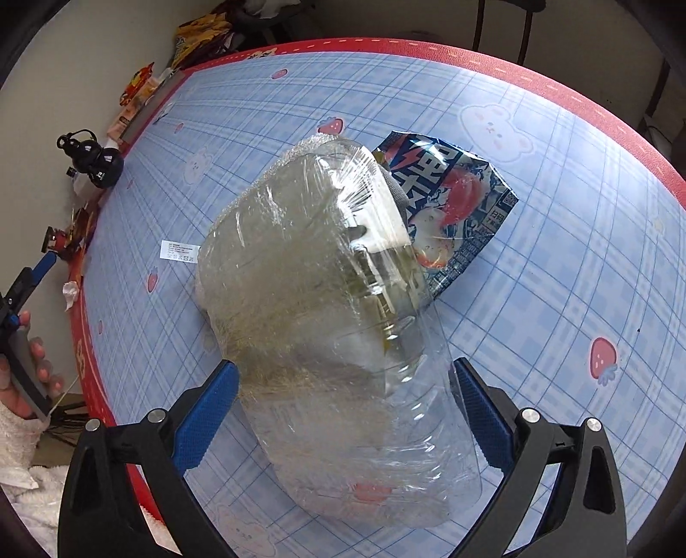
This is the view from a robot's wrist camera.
Order point 280,132 and point 497,338 by distance to the camera: which is closest?
Point 497,338 is nearer.
depth of point 518,123
141 mm, roughly.
Compute the depth of point 509,184 in camera coordinates.
Close to 136 mm.
quick q: point 460,178 under 270 mm from the cam? Yes or no?
Yes.
Determine whether point 477,177 is positioned farther from the camera than point 525,447. Yes or no?
Yes.
Tell me how far it is between point 460,178 and point 497,338.
It comes to 86 mm.
what is distance between point 477,177 and point 280,132
roughly 193 mm
